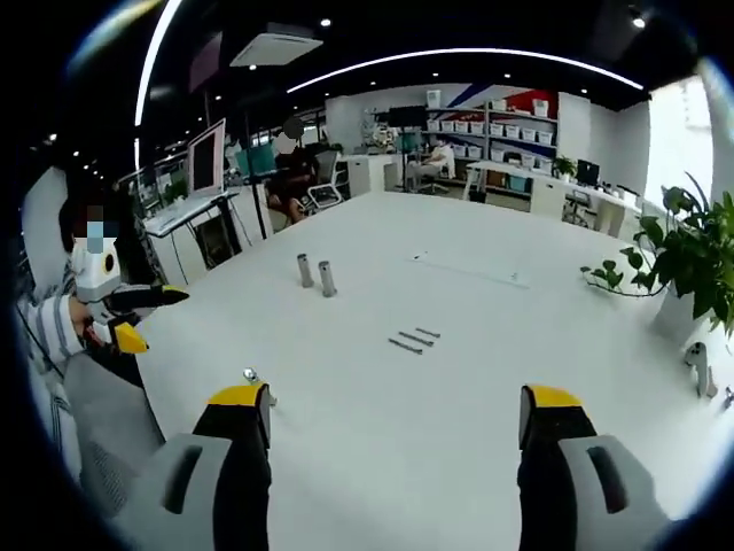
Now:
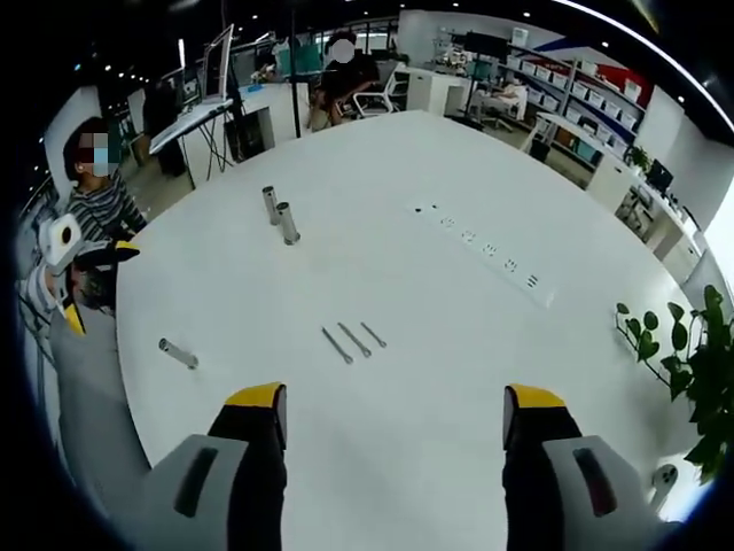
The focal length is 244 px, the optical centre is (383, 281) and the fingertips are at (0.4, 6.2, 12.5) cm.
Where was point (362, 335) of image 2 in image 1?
[420, 335]
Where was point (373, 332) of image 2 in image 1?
[426, 331]
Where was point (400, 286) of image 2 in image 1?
[429, 302]
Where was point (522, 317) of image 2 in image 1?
[517, 297]
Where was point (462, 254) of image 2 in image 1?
[459, 275]
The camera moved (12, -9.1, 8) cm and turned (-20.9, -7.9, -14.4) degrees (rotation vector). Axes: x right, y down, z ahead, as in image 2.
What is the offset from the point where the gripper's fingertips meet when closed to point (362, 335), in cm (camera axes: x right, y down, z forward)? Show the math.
Match in image 1: (420, 335)
Lens distortion: small
Without the rotation = (420, 335) rotated by (20.9, 7.9, 14.4) degrees = (451, 258)
Disparity in x = 451 - 362 = 89 px
Pixels from centre = 451 - 383 = 68 px
Depth = (focal length * move right - pixels from centre * move ahead) / disparity = (244 * 12 - 68 * 8) / 89 = (2928 - 544) / 89 = 2384 / 89 = 26.8 cm
Right of the camera ≈ -2.4 cm
Down from the camera ≈ 6.1 cm
From the fingertips = (right, down, depth) - fingertips = (-2.4, 6.1, 26.8) - (0.4, 6.2, 12.5) = (-2.8, -0.1, 14.3) cm
Between the fingers? no
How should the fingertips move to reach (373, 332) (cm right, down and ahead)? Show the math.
Match in image 1: (426, 331)
Lens distortion: small
Without the rotation = (426, 331) rotated by (20.9, 7.9, 14.4) degrees = (458, 256)
Disparity in x = 458 - 373 = 85 px
Pixels from centre = 458 - 383 = 75 px
Depth = (focal length * move right - pixels from centre * move ahead) / disparity = (244 * 12 - 75 * 8) / 85 = (2928 - 600) / 85 = 2328 / 85 = 27.4 cm
Right of the camera = (x - centre x) * depth / focal length = (373 - 383) * 27.4 / 244 = -1.1 cm
Down from the camera = (y - centre y) * depth / focal length = (332 - 281) * 27.4 / 244 = 5.7 cm
From the fingertips = (right, down, depth) - fingertips = (-1.1, 5.7, 27.4) - (0.4, 6.2, 12.5) = (-1.5, -0.5, 14.9) cm
Between the fingers? no
